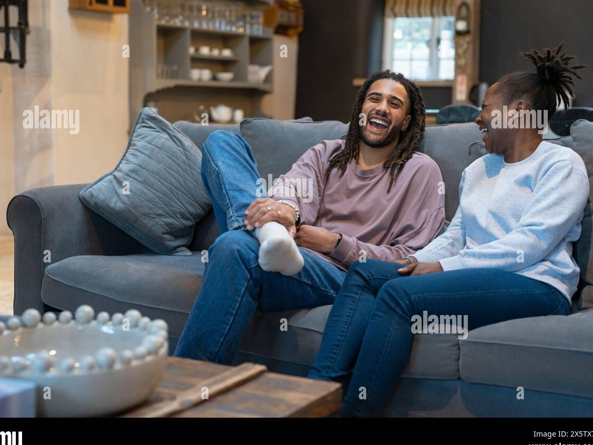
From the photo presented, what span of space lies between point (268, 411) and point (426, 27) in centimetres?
696

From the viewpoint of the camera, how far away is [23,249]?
8.35 feet

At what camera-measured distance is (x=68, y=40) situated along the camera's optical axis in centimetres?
521

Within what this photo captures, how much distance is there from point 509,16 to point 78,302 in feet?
18.0

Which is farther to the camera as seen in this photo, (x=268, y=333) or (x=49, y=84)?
(x=49, y=84)

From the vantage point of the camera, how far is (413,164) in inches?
93.4

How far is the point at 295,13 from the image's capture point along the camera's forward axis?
289 inches

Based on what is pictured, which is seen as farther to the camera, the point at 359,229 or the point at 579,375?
the point at 359,229

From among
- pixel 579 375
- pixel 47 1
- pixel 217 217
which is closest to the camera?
pixel 579 375

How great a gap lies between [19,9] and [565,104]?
3.84 metres

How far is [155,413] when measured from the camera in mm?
1142

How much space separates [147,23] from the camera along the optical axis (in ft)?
18.7

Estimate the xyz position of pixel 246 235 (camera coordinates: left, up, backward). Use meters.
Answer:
(0.13, -0.03, -2.02)

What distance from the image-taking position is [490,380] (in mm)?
1830

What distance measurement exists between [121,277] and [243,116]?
4951 millimetres

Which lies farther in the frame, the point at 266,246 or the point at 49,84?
the point at 49,84

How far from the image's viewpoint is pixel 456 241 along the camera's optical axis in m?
2.19

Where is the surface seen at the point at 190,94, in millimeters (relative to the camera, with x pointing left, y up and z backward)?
(907, 1096, -6524)

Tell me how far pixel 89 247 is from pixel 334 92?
5321 mm

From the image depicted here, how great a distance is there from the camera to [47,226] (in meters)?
2.50

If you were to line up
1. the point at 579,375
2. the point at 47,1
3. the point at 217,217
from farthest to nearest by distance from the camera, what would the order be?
the point at 47,1, the point at 217,217, the point at 579,375

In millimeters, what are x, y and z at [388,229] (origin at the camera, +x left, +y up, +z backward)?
(-280, -20, -2327)

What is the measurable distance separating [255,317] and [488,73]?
543cm
